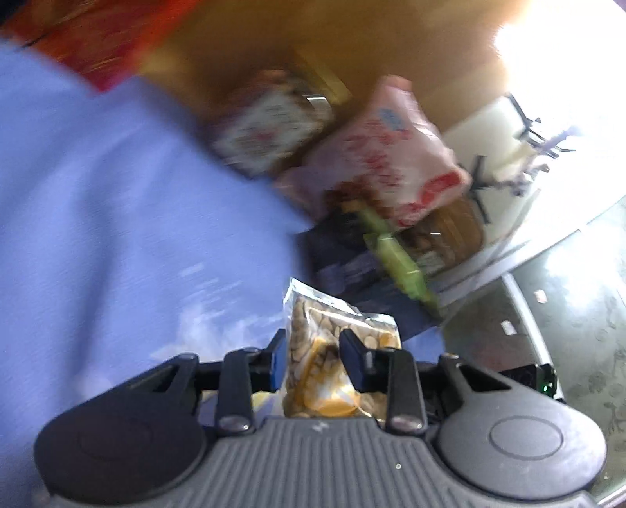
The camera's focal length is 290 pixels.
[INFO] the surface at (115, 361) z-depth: 10.9 cm.
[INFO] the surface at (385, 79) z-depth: 31.5 cm.
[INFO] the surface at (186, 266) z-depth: 18.6 cm.
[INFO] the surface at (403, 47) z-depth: 29.4 cm.
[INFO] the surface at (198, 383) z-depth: 8.5 cm.
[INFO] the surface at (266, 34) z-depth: 26.4 cm.
